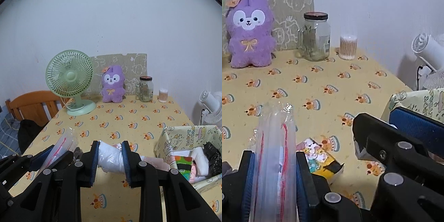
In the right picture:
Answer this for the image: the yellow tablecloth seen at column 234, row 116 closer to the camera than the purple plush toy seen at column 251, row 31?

yes

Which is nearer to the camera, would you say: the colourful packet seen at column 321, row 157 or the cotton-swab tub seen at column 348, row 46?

the colourful packet

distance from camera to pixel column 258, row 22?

51.8cm

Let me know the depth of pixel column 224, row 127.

34.2cm

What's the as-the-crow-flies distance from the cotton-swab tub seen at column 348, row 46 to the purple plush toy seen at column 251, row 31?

29.8cm

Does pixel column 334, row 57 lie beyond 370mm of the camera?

yes

